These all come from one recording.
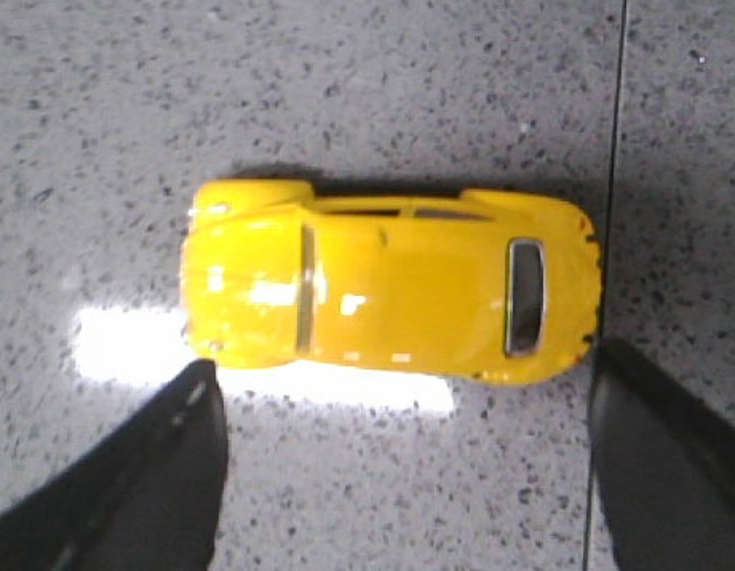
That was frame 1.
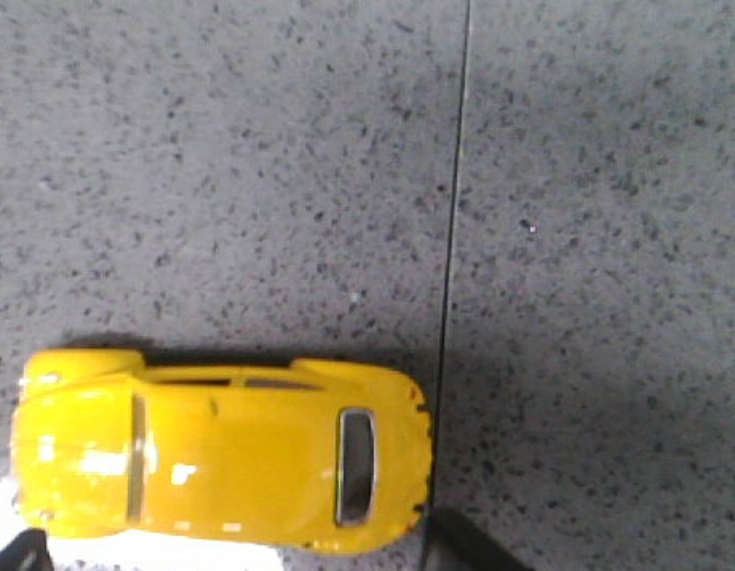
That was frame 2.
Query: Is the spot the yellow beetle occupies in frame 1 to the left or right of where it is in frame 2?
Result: Right
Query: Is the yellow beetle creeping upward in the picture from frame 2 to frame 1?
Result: Yes
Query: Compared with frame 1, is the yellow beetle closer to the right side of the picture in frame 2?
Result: No
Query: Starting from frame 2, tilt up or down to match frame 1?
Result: Down
